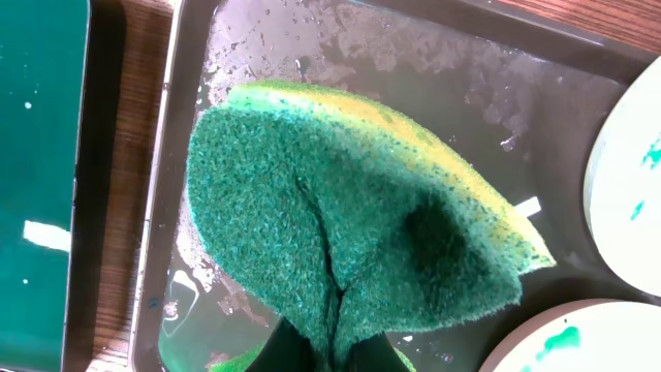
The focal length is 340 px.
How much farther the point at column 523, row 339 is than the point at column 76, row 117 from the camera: 33 mm.
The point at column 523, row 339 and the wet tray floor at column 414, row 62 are 191 mm apart.
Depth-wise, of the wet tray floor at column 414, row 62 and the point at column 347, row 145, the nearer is the point at column 347, row 145.
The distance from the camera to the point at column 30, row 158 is 192 mm.
